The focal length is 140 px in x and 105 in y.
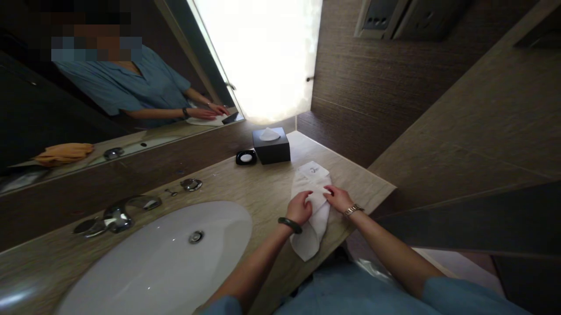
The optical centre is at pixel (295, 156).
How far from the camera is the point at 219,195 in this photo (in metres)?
0.524

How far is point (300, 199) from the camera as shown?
1.282 feet

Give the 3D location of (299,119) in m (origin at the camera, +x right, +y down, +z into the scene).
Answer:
(0.021, -0.255, 0.715)

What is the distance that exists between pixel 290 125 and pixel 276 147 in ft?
0.954

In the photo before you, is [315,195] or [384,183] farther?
[384,183]

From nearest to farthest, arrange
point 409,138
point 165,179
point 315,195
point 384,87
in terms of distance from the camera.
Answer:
1. point 384,87
2. point 409,138
3. point 315,195
4. point 165,179

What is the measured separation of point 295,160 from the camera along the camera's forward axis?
25.37 inches

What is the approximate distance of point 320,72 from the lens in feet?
1.478

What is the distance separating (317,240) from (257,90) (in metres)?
0.623

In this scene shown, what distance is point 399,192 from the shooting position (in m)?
0.558

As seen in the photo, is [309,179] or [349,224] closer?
[349,224]

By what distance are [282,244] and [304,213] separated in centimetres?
9.5

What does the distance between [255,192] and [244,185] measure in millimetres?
63

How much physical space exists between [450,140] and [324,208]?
1.330 ft

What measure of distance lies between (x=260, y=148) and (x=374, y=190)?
0.485 meters

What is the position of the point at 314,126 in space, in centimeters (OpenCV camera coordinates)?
(9.1, -19.3, 66.5)

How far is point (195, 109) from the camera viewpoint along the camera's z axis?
2.564 ft

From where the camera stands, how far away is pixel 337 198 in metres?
0.421

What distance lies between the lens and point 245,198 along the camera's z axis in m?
0.494

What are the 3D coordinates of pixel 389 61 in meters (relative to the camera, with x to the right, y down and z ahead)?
(0.208, -0.281, 0.308)

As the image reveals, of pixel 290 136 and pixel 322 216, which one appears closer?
pixel 322 216

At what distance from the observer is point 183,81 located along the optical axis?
2.813 feet

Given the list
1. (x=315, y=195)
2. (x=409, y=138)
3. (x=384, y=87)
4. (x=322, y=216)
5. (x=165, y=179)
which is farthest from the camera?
(x=165, y=179)
